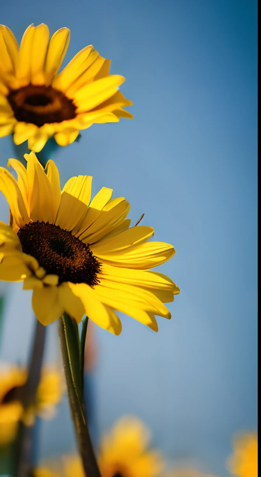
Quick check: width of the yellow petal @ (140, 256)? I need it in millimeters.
roughly 17 millimeters
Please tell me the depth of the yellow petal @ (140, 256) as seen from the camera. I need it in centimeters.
Estimated at 38.3 centimeters.
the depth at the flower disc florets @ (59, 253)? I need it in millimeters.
About 358 millimeters.
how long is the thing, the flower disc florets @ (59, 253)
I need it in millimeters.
It comes to about 57 millimeters.
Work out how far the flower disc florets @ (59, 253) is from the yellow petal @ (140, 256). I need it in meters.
About 0.055 meters, straight-line.
